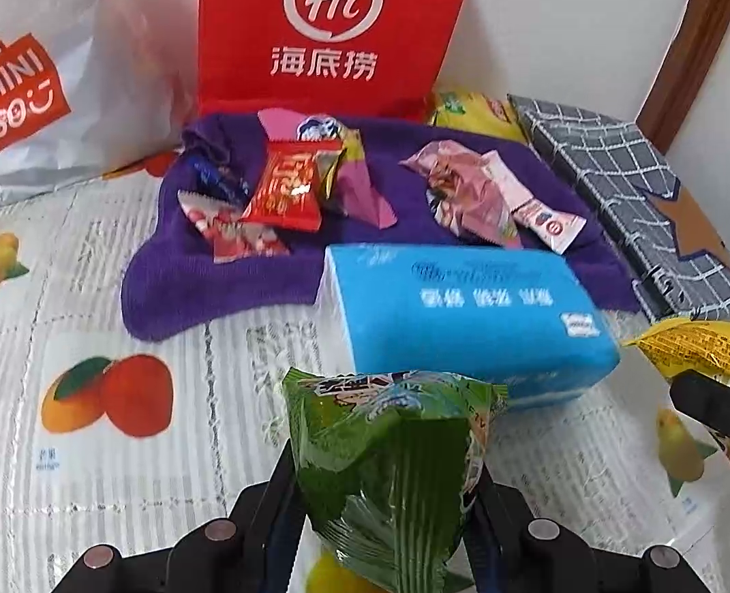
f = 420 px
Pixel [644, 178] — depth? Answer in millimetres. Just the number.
462
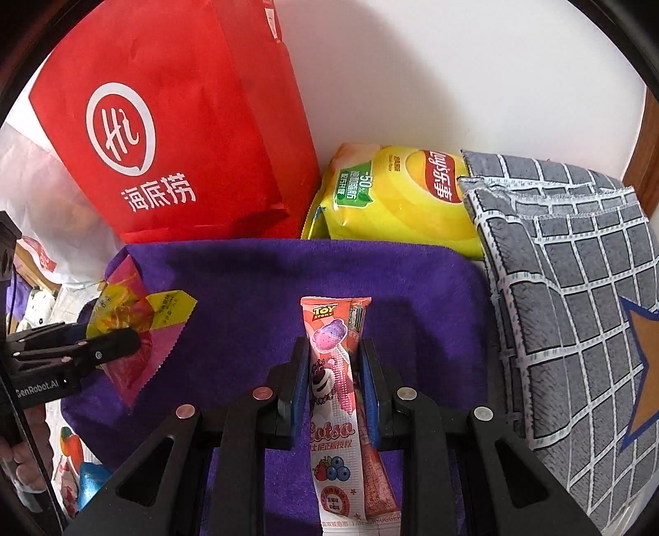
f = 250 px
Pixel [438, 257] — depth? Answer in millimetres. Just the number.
154
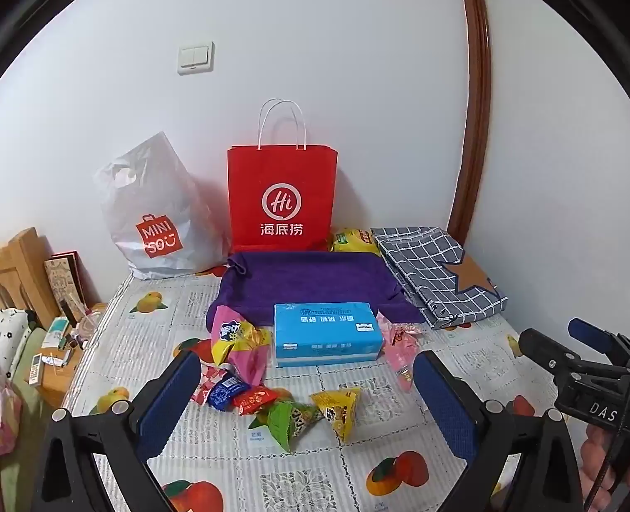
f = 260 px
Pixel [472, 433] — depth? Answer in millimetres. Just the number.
53
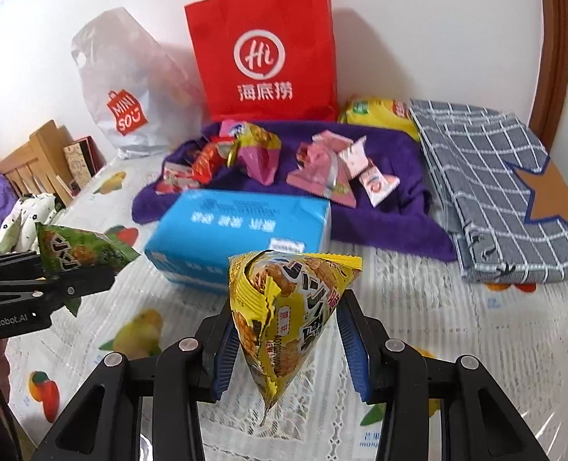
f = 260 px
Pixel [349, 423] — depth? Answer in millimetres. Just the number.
142
